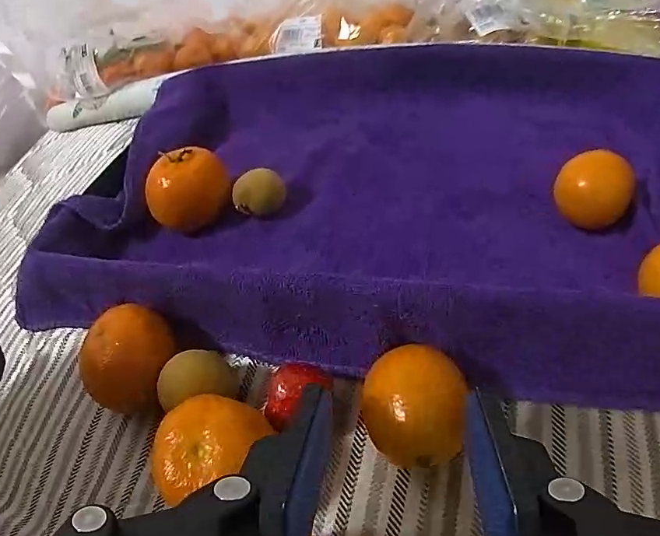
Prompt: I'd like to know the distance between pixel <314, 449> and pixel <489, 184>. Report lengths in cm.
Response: 16.3 centimeters.

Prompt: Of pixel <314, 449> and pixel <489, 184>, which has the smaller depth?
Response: Pixel <314, 449>.

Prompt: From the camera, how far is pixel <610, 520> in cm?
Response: 6.0 centimeters.

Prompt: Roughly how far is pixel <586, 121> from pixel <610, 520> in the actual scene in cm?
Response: 23.6 centimeters.

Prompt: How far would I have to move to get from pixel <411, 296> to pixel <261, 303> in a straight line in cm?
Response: 5.0 centimeters.

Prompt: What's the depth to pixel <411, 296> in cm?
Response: 13.5 centimeters.

